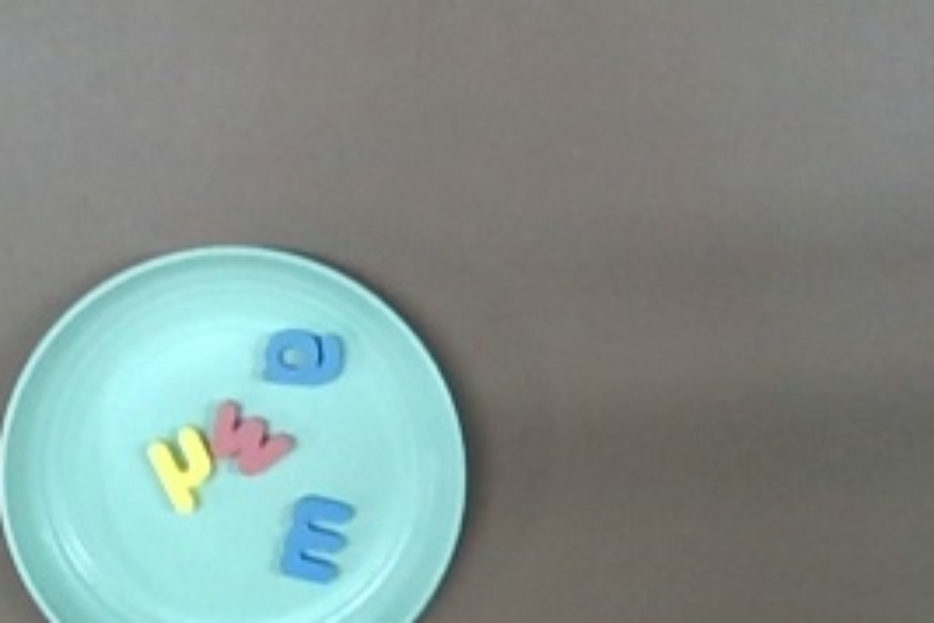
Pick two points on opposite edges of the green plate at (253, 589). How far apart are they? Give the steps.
Actual size ≈ 19.8 cm
Edge pixels: (1, 477), (463, 477)
Apparent size = 463 - 1 = 462 px
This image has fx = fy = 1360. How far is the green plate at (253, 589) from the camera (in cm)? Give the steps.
Distance from the camera = focal length · actual size / apparent size = 1360 · 19.8 / 462 = 58.3 cm
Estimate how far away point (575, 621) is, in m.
0.616
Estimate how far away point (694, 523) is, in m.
0.615
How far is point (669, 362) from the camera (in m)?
0.610
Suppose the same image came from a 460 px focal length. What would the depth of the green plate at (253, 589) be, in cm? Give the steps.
Distance from the camera = focal length · actual size / apparent size = 460 · 19.8 / 462 = 19.7 cm
